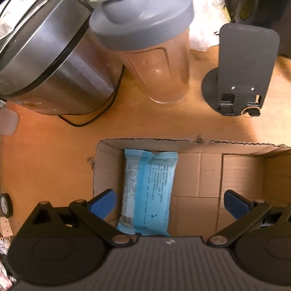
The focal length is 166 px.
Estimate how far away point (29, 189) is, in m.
0.282
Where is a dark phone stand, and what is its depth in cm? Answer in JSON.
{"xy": [244, 73], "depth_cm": 15.6}
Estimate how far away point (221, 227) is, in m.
0.217
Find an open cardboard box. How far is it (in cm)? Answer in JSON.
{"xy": [242, 174], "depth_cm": 22.1}
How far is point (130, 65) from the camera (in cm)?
14.5
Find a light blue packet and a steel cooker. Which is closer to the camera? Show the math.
Light blue packet: pixel (147, 190), depth: about 21.3 cm
Steel cooker: pixel (47, 55), depth: about 10.5 cm
Comparison: 10.5 < 21.3
Answer: steel cooker
